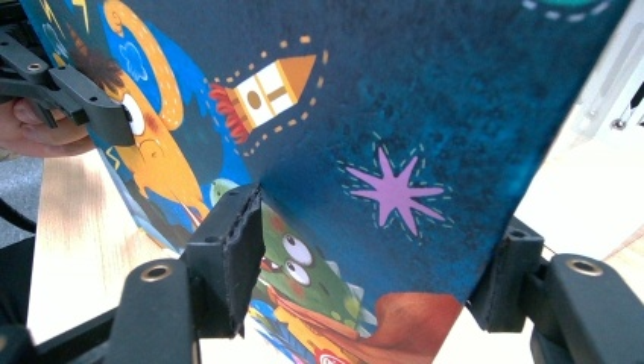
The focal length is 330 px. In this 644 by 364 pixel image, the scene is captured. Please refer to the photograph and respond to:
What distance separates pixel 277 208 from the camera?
0.315 ft

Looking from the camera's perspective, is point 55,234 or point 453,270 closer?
point 453,270

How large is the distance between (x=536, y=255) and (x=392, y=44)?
0.169ft

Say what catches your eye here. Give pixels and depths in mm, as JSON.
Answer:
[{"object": "cover", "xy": [424, 114], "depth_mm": 66}]

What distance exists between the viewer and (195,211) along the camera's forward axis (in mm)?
163

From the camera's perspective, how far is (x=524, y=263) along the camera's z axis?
0.221ft

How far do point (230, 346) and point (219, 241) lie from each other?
0.479 feet

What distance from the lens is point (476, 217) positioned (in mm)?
62

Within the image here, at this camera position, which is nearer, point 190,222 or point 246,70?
point 246,70

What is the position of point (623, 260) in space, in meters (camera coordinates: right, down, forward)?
(0.217, 0.056, 0.235)

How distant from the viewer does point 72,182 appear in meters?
0.296

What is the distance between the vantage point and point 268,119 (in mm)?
96

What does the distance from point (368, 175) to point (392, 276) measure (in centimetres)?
2.5

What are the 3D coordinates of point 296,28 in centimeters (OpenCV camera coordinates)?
(-0.5, -2.9, 6.3)

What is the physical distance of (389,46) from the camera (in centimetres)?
6.4

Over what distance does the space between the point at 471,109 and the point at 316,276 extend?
0.267 feet

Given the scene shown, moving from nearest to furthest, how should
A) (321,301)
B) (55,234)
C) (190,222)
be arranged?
(321,301), (190,222), (55,234)

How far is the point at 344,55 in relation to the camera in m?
0.064
